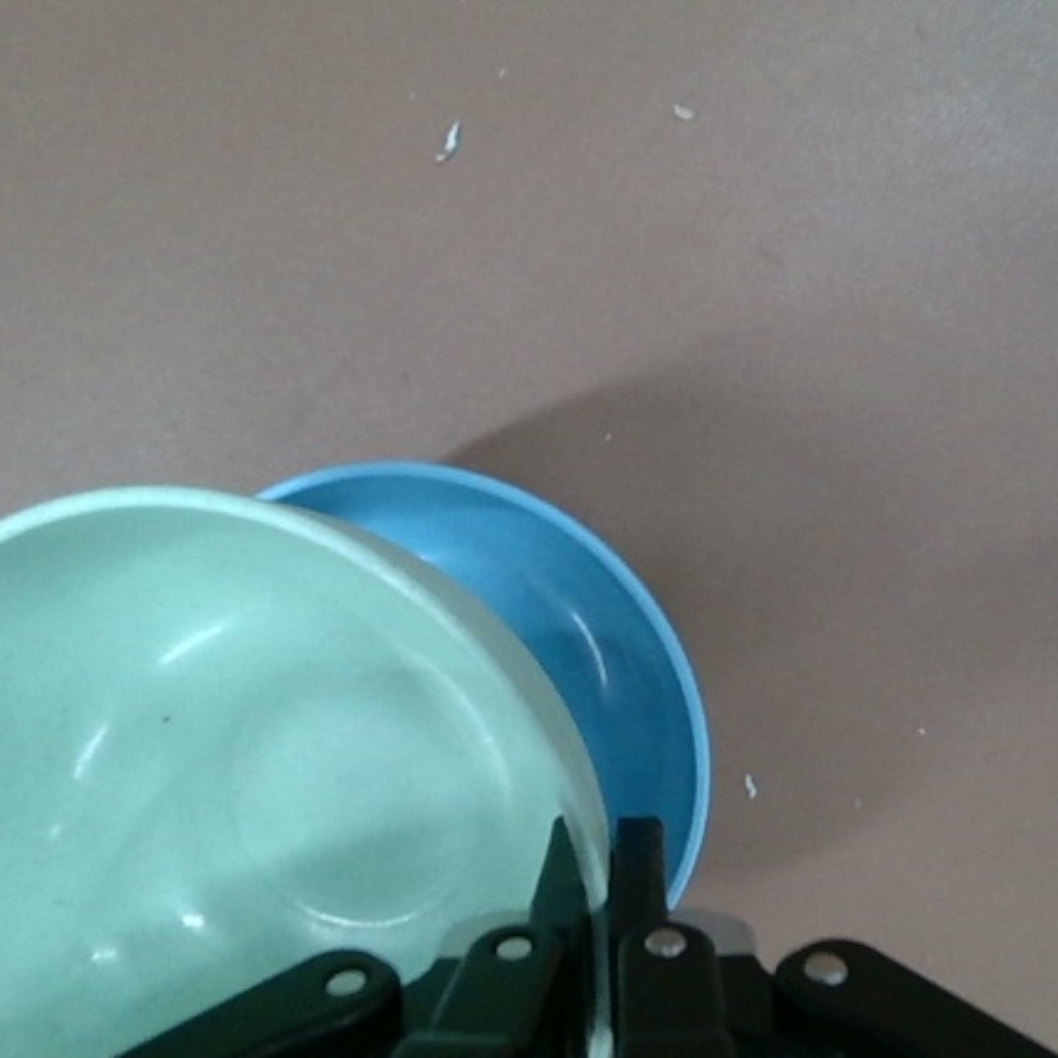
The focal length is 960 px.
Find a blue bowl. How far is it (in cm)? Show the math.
Location: (582, 641)
Opposite edges: (376, 463), (707, 792)
Span in pixels = sqrt((707 - 376)**2 + (792 - 463)**2) = 467 px
True span ~ 10.8 cm
Distance = focal length * true span / span in pixels = 960 * 10.8 / 467 = 22.2 cm
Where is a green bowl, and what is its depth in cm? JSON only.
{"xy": [201, 767], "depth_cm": 18.7}
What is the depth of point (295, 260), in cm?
24.7
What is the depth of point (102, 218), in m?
0.248
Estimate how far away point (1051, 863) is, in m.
0.254
